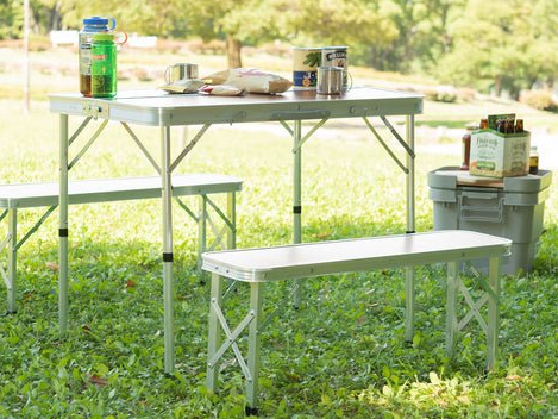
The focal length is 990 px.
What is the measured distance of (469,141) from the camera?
6.30m

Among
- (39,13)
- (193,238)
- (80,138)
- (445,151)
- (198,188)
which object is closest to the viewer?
(198,188)

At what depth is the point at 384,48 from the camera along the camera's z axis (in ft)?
164

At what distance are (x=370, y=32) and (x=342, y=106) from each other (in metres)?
22.2

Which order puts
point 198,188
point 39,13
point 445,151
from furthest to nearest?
point 39,13, point 445,151, point 198,188

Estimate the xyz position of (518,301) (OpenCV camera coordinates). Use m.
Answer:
(1.34, 0.52, 5.61)

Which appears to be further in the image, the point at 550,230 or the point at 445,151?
the point at 445,151

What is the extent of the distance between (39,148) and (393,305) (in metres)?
7.89

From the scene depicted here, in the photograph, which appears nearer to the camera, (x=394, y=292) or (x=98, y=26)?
(x=98, y=26)

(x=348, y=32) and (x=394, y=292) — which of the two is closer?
(x=394, y=292)

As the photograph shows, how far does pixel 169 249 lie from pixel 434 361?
131cm

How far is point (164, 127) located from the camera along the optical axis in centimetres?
407

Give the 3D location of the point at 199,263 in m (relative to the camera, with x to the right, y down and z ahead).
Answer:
(-0.50, 0.34, 6.23)

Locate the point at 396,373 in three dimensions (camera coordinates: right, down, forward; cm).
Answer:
(51, 71, 431)

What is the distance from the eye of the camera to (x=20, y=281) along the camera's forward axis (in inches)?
233

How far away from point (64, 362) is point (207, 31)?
77.3ft

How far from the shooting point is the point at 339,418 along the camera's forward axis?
12.7 feet

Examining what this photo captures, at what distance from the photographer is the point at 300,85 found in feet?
15.5

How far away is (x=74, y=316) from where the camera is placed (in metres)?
5.28

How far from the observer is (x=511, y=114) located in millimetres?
6171

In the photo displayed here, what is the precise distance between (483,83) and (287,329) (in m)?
49.3

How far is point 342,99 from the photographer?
14.4 feet

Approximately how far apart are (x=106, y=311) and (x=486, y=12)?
42317mm
